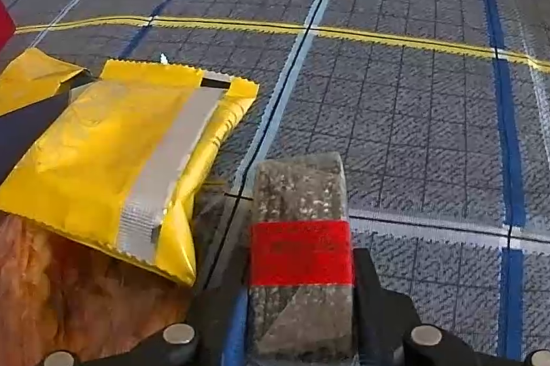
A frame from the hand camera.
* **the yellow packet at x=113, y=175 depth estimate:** 0.111 m
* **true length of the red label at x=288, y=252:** 0.026 m
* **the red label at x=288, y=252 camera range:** 0.101 m
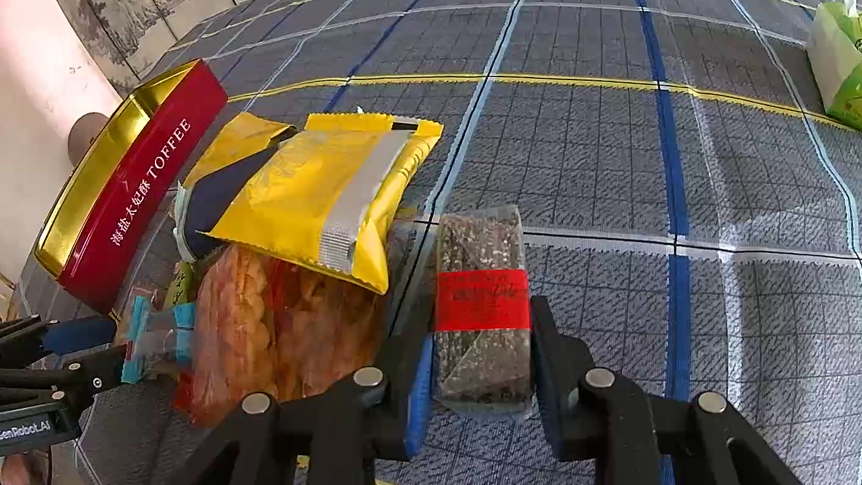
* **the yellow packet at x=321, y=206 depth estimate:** 0.121 m
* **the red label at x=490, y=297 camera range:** 0.100 m
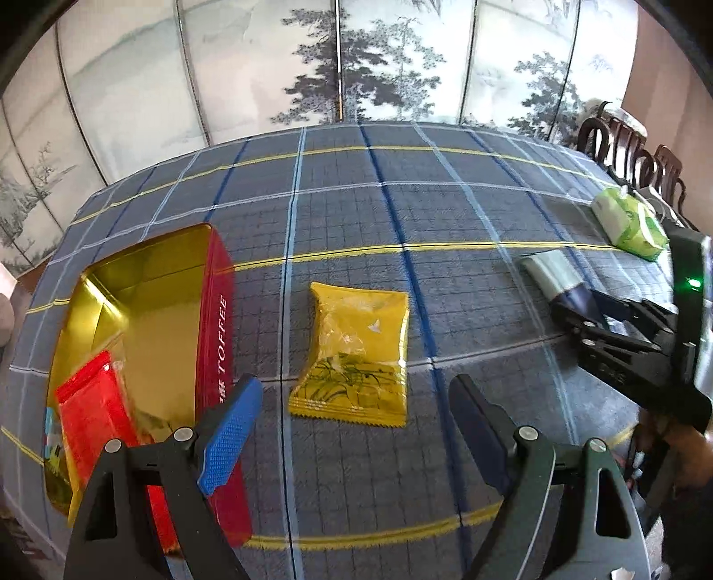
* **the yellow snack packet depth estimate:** 0.165 m
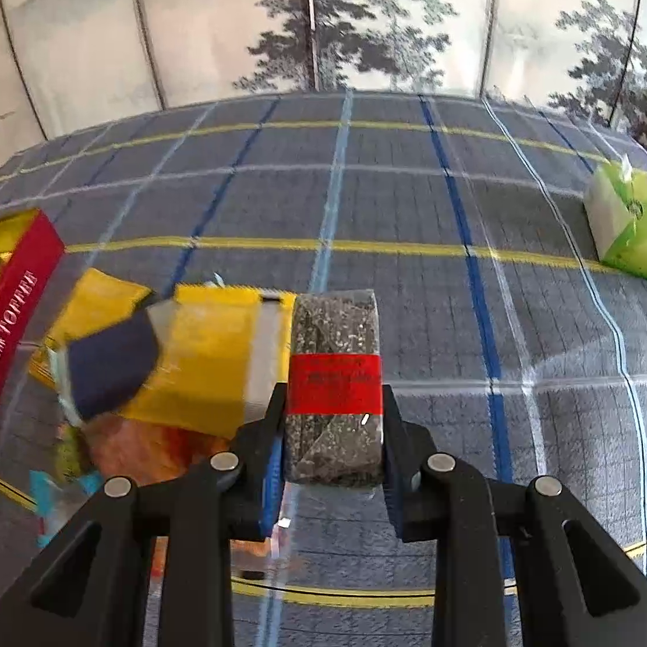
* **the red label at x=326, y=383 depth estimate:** 0.100 m
